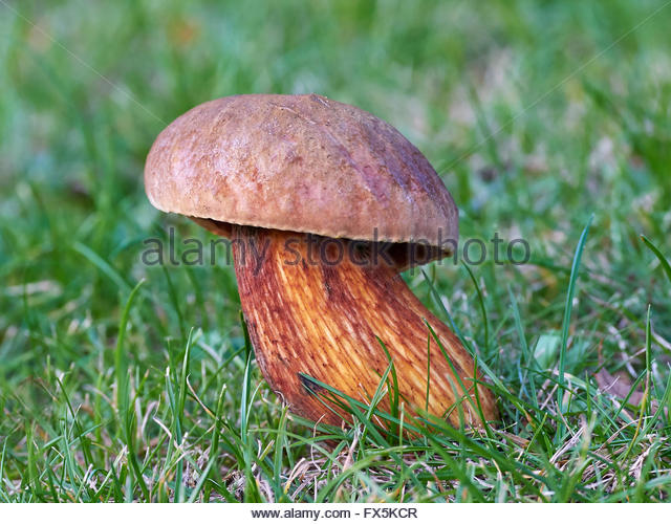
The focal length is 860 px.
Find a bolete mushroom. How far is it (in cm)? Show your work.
Location: (324, 245)
Endpoints: (214, 101), (472, 424)
Apparent size = sqrt((472 - 214)**2 + (424 - 101)**2) = 413 px
Physical size ~ 13.4 cm
Distance from the camera = focal length * physical size / apparent size = 860 * 13.4 / 413 = 27.9 cm
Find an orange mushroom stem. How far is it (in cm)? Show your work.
Location: (348, 329)
Endpoints: (235, 260), (495, 417)
Apparent size = sqrt((495 - 235)**2 + (417 - 260)**2) = 304 px
Physical size ~ 10.2 cm
Distance from the camera = focal length * physical size / apparent size = 860 * 10.2 / 304 = 28.9 cm
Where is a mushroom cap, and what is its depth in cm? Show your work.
Location: (300, 172)
Endpoints: (153, 147), (453, 201)
Apparent size = sqrt((453 - 153)**2 + (201 - 147)**2) = 305 px
Physical size ~ 9.4 cm
Distance from the camera = focal length * physical size / apparent size = 860 * 9.4 / 305 = 26.5 cm
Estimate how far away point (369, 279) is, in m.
0.294
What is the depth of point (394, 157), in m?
0.273
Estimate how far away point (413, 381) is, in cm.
28.7
